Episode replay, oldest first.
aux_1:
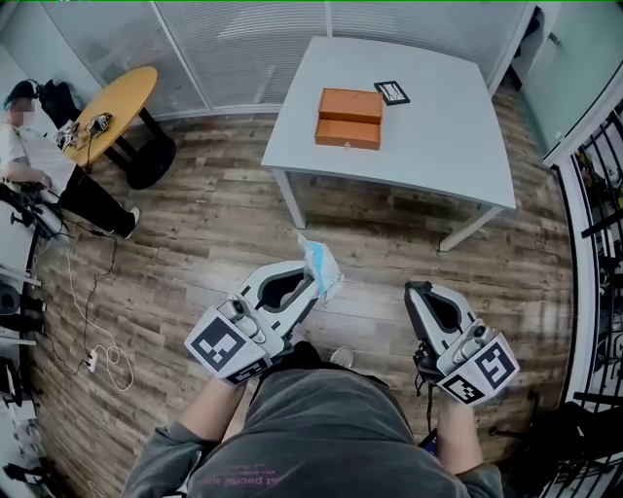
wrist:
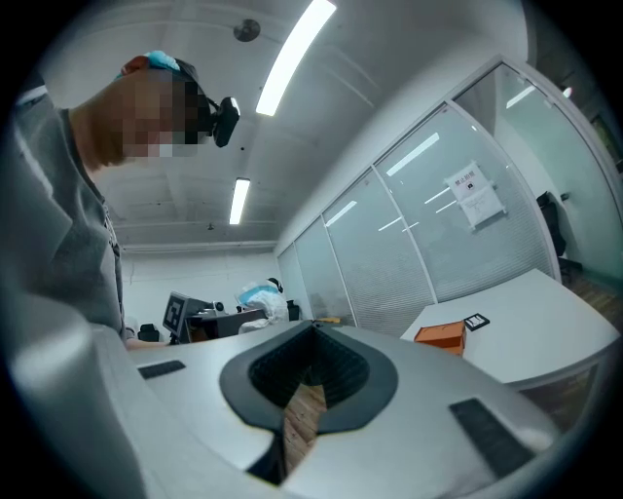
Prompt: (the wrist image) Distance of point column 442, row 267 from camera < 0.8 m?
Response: no

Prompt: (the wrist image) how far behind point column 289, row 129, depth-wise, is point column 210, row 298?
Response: 0.94 m behind.

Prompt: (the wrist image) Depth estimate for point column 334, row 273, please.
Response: The camera is 2.23 m from point column 334, row 273.

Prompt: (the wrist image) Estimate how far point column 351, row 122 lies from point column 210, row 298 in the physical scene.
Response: They're about 4.50 m apart.

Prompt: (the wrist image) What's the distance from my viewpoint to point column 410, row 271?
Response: 1.31 m from the camera.

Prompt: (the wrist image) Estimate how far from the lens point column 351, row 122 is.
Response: That's 1.72 m.

